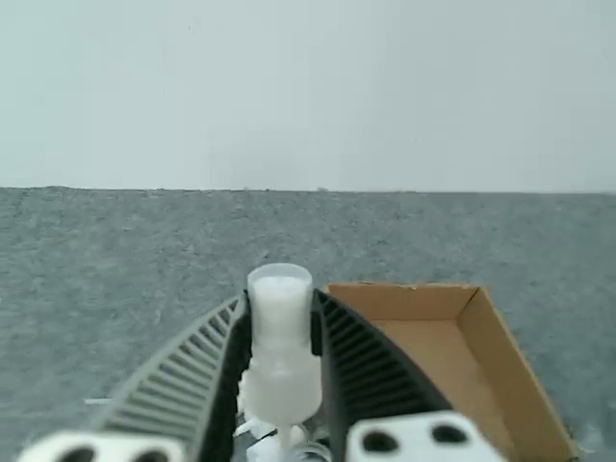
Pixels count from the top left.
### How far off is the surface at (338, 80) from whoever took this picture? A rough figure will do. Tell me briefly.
0.47 meters, roughly.

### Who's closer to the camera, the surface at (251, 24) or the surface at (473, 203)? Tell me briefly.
Going with the surface at (251, 24).

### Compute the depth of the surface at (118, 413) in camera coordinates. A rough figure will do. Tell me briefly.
Close to 0.08 meters.

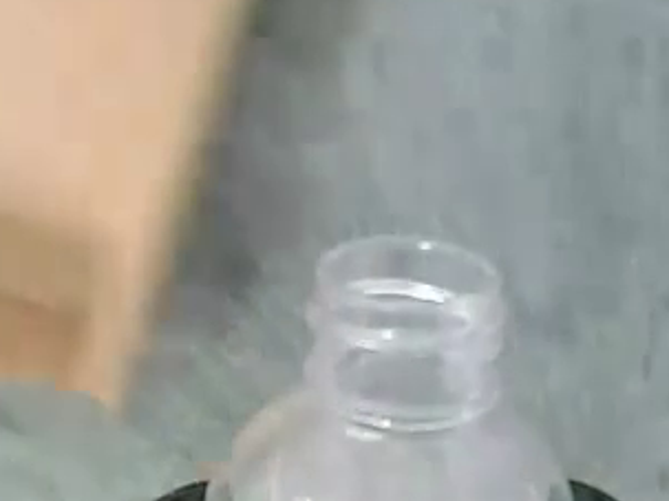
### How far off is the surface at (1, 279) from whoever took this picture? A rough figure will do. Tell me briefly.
0.24 meters, roughly.

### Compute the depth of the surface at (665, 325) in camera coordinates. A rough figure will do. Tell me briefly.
Close to 0.24 meters.

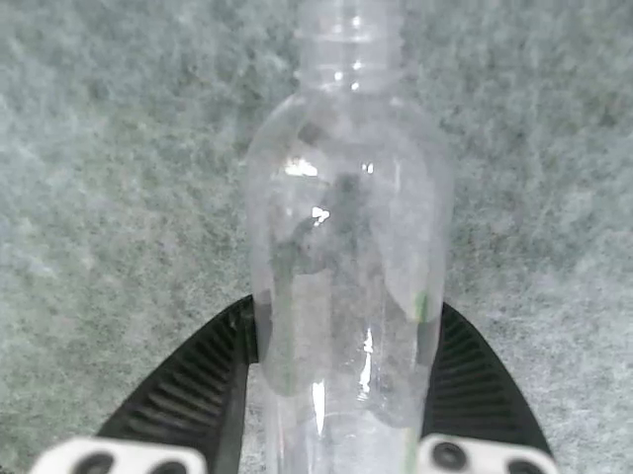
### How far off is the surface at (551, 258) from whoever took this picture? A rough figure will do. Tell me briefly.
0.12 meters, roughly.

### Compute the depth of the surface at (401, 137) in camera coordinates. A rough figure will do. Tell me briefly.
Close to 0.10 meters.

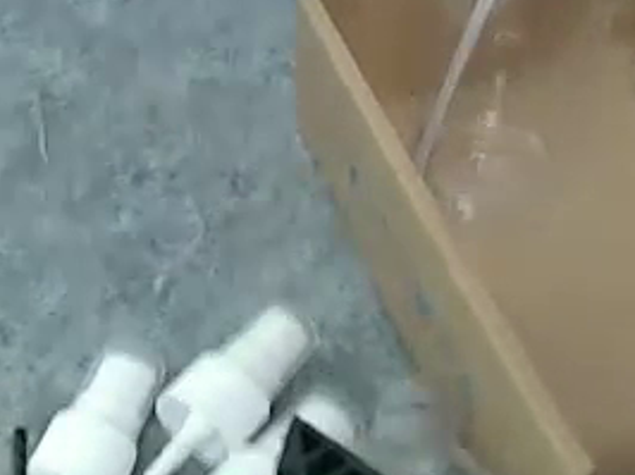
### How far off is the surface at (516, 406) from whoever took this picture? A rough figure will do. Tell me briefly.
0.23 meters, roughly.

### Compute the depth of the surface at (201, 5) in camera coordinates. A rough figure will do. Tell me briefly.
Close to 0.38 meters.

